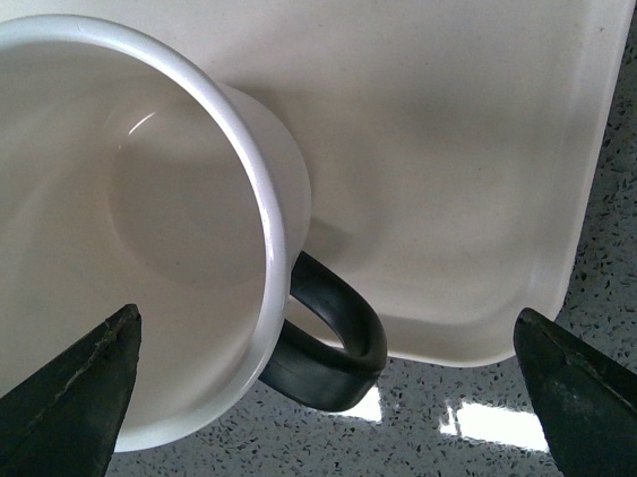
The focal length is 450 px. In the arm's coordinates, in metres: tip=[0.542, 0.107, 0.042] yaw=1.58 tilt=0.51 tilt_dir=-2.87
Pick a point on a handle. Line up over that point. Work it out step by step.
Handle: pixel (327, 378)
Spot straight below the gripper: (335, 284)
Gap right in the picture: about 0.000 m
Gap up in the picture: about -0.016 m
Picture right, in the arm's axes = (cos(yaw), sin(yaw)) = (cos(1.58), sin(1.58)) = (-0.009, 1.000)
Picture up, in the arm's axes = (-sin(yaw), cos(yaw)) = (-1.000, -0.009)
Move = gap right * picture right + gap up * picture up = 0.000 * (-0.009, 1.000) + (-0.016) * (-1.000, -0.009) = (0.016, 0.000) m
New position = tip + move = (0.542, 0.107) + (0.016, 0.000) = (0.558, 0.107) m
Length of the move = sqrt(0.016^2 + 0.000^2) = 0.016 m
Lined up before moving (within 0.02 m)? 0.016 < 0.02, so yes
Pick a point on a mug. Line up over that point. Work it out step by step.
Mug: pixel (103, 179)
Spot straight below the gripper: (335, 284)
Gap right in the picture: about -0.093 m
Gap up in the picture: about 0.034 m
Picture right, in the arm's axes = (cos(yaw), sin(yaw)) = (cos(1.58), sin(1.58)) = (-0.009, 1.000)
Picture up, in the arm's axes = (-sin(yaw), cos(yaw)) = (-1.000, -0.009)
Move = gap right * picture right + gap up * picture up = -0.093 * (-0.009, 1.000) + 0.034 * (-1.000, -0.009) = (-0.033, -0.093) m
New position = tip + move = (0.542, 0.107) + (-0.033, -0.093) = (0.509, 0.014) m
Length of the move = sqrt((-0.033)^2 + (-0.093)^2) = 0.099 m
Lined up before moving (within 0.02 m)? 0.099 >= 0.02, so no
